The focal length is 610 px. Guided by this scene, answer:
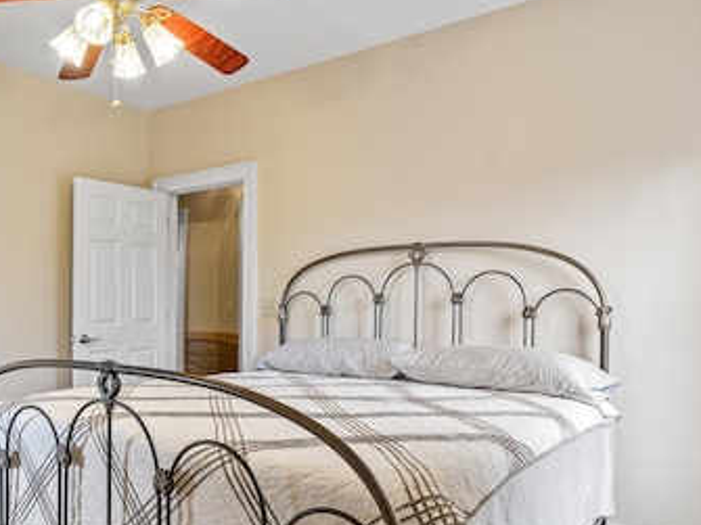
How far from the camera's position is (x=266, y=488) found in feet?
4.19

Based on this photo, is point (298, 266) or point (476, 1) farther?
point (298, 266)

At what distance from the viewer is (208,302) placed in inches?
221

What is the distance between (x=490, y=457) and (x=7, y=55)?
11.5ft

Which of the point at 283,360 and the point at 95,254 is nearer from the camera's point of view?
the point at 283,360

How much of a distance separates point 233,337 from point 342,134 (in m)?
2.37

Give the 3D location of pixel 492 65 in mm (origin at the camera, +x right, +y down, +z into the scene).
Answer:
(684, -973, 3291)

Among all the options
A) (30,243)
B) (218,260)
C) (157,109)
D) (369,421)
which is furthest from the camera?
(218,260)

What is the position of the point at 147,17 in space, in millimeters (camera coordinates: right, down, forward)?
(-715, -847, 2100)

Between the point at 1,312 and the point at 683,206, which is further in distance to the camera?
the point at 1,312

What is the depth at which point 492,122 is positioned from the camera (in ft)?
10.7

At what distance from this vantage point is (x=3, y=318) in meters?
3.45

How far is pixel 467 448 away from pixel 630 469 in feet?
5.58

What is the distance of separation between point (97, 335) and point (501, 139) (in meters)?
2.68

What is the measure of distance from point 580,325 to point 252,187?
2120 millimetres

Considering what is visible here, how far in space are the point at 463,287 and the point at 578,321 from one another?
1.84ft

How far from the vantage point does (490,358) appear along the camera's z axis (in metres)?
2.64

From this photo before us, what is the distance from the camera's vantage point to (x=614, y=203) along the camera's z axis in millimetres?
2940

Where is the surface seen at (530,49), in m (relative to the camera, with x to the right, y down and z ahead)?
(0.84, -1.02, 3.20)

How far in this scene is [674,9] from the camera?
2.91 metres

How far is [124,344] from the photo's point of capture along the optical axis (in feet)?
13.0

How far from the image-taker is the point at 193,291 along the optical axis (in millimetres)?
5720

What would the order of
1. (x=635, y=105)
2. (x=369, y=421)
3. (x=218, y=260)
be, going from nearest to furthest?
(x=369, y=421), (x=635, y=105), (x=218, y=260)
